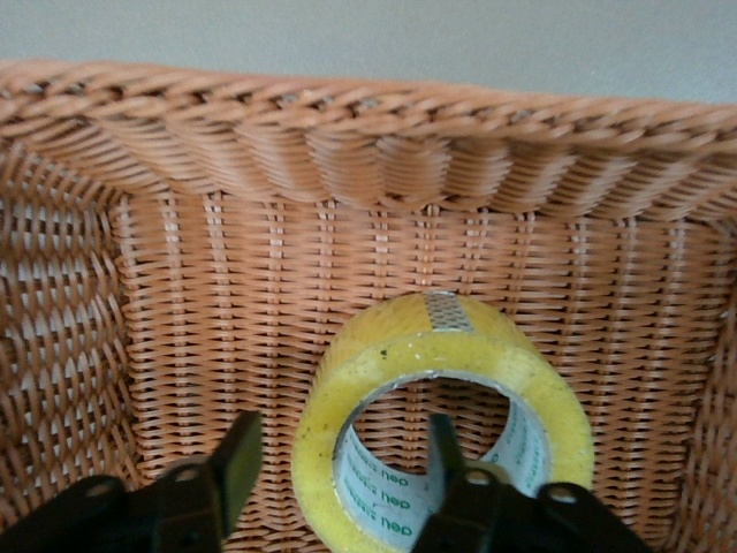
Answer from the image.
How distant is the tape seen at [397, 341] from the gripper fingertips in m?
0.046
